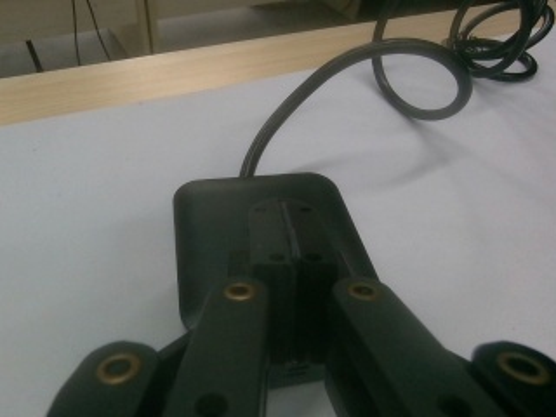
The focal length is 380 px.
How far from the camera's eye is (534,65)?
34.8 centimetres

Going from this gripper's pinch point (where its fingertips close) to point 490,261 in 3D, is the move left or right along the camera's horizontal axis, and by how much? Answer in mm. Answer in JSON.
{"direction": "right", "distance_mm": 108}

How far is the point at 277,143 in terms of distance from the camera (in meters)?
0.241

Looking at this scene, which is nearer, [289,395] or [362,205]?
[289,395]

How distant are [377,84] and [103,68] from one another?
230mm

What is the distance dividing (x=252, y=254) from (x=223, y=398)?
36mm

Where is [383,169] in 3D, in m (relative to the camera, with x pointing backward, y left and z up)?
(-0.238, -0.064, 0.024)

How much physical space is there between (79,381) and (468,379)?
55mm

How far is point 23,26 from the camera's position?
109.2 cm

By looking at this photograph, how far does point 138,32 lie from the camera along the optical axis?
1.303 m

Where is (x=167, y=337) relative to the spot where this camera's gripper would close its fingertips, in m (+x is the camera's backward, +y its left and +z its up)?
(-0.038, 0.045, -0.047)

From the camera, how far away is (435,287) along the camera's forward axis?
18.6 cm

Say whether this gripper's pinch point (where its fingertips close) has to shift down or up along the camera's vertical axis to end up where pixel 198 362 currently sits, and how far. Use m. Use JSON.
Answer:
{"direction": "down", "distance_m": 0.016}

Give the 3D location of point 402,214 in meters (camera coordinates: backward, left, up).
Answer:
(-0.215, -0.068, -0.003)

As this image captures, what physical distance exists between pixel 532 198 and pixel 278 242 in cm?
21.4

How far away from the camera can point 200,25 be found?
161.4 cm

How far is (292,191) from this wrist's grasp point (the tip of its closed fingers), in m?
0.017

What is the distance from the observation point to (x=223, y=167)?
220 mm

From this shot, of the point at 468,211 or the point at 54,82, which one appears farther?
the point at 54,82

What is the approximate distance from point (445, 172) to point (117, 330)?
0.207 meters

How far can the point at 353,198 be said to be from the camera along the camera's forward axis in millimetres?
218

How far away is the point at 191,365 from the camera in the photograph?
0.178ft

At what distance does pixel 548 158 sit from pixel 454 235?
0.113 metres

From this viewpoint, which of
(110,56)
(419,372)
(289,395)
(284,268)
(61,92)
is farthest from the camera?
(110,56)

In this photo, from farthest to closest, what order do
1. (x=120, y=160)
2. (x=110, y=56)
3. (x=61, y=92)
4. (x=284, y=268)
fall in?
(x=110, y=56)
(x=61, y=92)
(x=120, y=160)
(x=284, y=268)

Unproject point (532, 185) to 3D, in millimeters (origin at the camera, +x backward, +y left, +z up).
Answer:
(-247, -156, 15)
